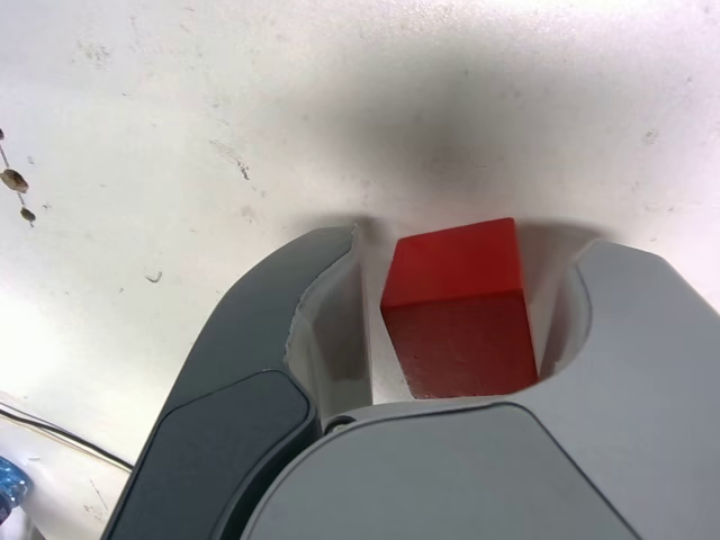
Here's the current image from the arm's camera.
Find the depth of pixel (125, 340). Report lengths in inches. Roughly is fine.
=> about 9 in
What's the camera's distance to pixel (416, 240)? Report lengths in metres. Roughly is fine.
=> about 0.15 m
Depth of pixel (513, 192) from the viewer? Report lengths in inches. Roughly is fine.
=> about 5 in
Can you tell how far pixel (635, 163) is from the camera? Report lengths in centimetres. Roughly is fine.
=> about 13 cm
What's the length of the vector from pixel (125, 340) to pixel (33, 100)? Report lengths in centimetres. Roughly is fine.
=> about 12 cm
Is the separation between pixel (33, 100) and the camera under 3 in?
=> no
